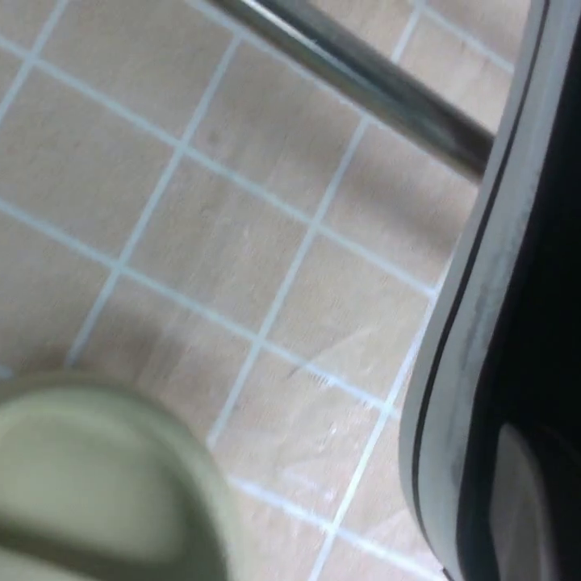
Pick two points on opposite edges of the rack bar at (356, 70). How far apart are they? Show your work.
Real span ≈ 1.2 cm
Opposite edges: (341, 93), (372, 47)
Span in pixels = √((372 - 341)² + (93 - 47)²) = 55 px
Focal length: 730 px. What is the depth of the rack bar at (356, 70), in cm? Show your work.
Depth = focal length · real span / span in pixels = 730 · 1.2 / 55 = 15.9 cm
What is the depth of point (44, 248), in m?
0.205
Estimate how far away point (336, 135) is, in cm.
23.0
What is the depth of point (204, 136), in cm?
21.9
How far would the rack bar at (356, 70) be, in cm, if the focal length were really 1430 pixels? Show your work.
Depth = focal length · real span / span in pixels = 1430 · 1.2 / 55 = 31.2 cm
